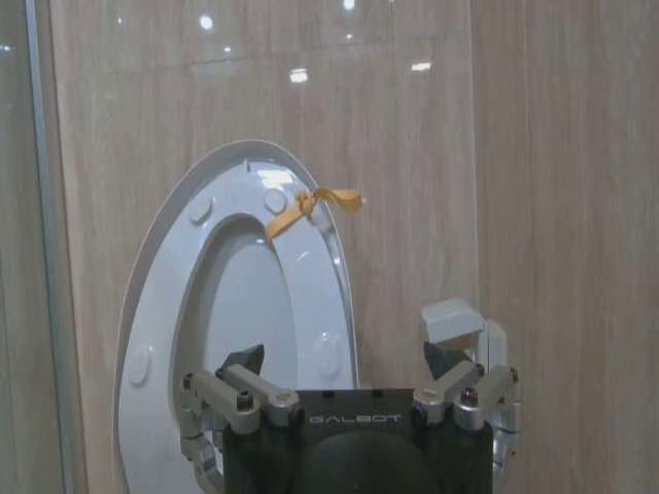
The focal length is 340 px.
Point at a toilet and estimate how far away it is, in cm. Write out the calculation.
Pixel: (216, 290)
Opposite edges: (120, 325), (351, 305)
Size in pixels = sqrt((351 - 120)^2 + (325 - 305)^2) = 232 px
Actual size: about 36.0 cm
Depth = focal length * actual size / size in pixels = 340 * 36.0 / 232 = 52.8 cm
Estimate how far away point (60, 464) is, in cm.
85.9
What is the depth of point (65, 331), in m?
0.865
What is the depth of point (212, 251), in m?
0.561
